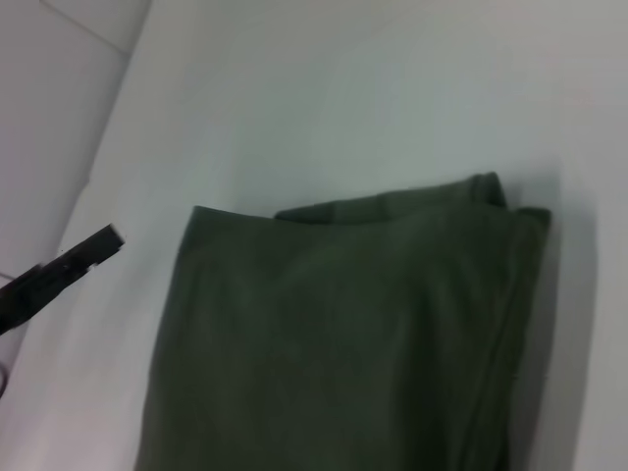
Depth estimate for the spot at (573, 331), please. (in inches) Digits only. 9.3
How much distance separates the camera from the spot at (502, 30)? (in inches) Digits only. 13.2
Is the gap between the camera and the spot at (85, 124) smaller than 60 inches? Yes or no? Yes.
Does the spot at (498, 374) fall at a range of less than 20 inches from the camera? Yes or no? Yes.
Please compute the straight-line distance between the spot at (502, 30) and the spot at (321, 152). (in inches) Digits only. 5.7
How much is the distance from the spot at (498, 374) to the spot at (85, 124)? (in inches) Digits only. 31.8
